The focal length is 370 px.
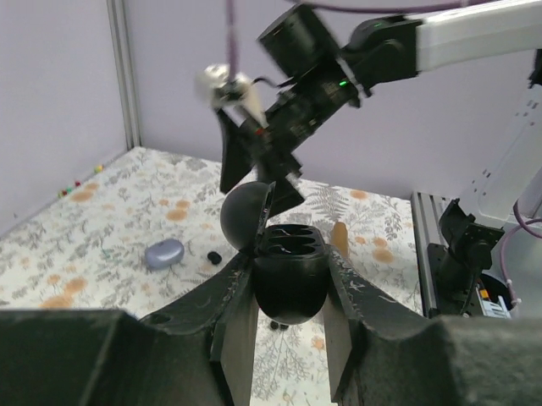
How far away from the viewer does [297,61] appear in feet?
1.282

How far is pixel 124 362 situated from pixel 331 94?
403 mm

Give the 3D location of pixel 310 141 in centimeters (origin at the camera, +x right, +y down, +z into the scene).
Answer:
(9.6, -14.7, 87.5)

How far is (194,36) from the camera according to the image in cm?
81.8

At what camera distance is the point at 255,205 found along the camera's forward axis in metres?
0.120

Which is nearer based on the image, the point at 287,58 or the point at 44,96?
the point at 287,58

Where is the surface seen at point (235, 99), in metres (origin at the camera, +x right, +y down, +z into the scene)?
(-0.035, -0.104, 0.370)

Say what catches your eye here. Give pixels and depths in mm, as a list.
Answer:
- black charging case (290, 280): 107 mm

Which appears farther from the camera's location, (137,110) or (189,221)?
(137,110)

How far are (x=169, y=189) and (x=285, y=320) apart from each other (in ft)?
2.404

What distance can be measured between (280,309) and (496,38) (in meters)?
0.409

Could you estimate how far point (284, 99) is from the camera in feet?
1.361

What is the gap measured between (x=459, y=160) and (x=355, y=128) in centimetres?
25.1

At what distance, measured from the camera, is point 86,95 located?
2.633 feet

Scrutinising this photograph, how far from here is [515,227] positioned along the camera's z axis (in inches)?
30.39

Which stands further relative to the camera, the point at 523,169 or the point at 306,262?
the point at 523,169

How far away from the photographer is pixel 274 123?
412 millimetres

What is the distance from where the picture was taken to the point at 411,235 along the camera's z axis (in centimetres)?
72.6
